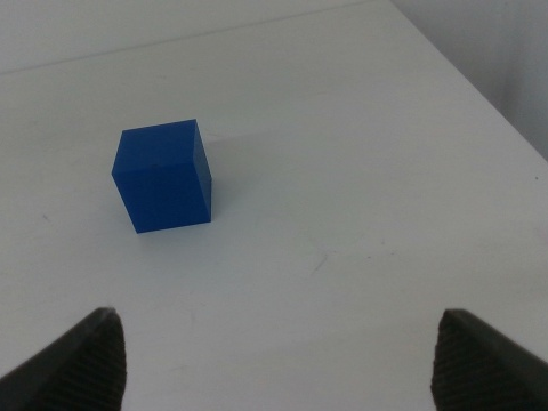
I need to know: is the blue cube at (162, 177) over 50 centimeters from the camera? no
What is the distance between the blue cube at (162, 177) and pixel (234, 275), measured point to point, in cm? 7.4 centimeters
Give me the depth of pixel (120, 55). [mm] Approximately 597 millimeters.
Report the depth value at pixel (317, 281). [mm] The depth is 291 millimeters.
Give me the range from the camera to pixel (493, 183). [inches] Its depth is about 13.3 inches.
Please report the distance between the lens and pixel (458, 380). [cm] That's 10.8 centimeters.
